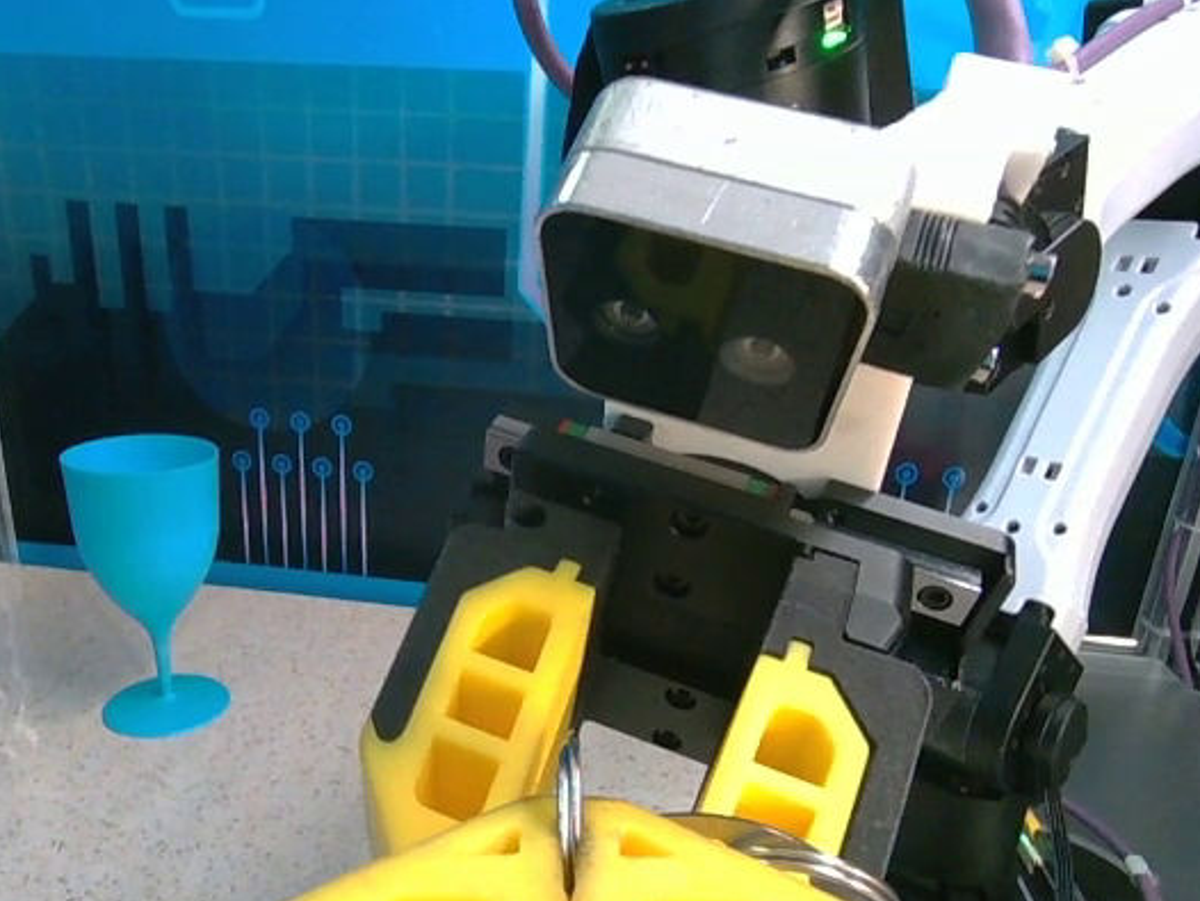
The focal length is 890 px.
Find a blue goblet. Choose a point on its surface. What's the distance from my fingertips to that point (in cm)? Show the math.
Where the fingertips would meet: at (570, 852), depth ≈ 9.3 cm
Blue goblet: at (151, 578), depth ≈ 50.0 cm
Forward = object depth - fingertip depth = 50.0 - 9.3 = 40.7 cm
Right of the fingertips ≈ -23.1 cm
Down from the fingertips ≈ -0.5 cm
Total distance = sqrt(forward^2 + right^2 + down^2) = sqrt(40.7^2 + (-23.1)^2 + (-0.5)^2) = 46.8 cm
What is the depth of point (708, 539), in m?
0.153
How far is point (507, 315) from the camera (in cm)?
70.7
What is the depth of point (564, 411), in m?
0.725
